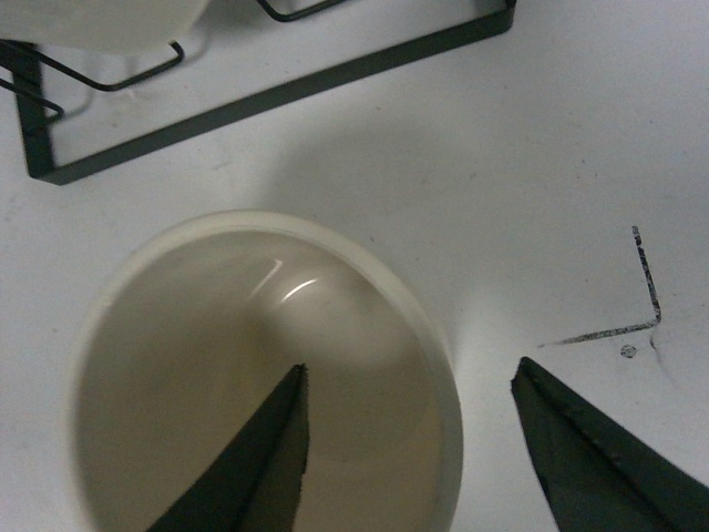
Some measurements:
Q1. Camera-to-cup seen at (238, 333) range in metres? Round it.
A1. 0.17 meters

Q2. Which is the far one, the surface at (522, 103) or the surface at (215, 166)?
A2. The surface at (215, 166)

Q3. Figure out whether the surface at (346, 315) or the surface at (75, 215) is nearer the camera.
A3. The surface at (346, 315)

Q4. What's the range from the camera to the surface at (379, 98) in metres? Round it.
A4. 0.18 meters

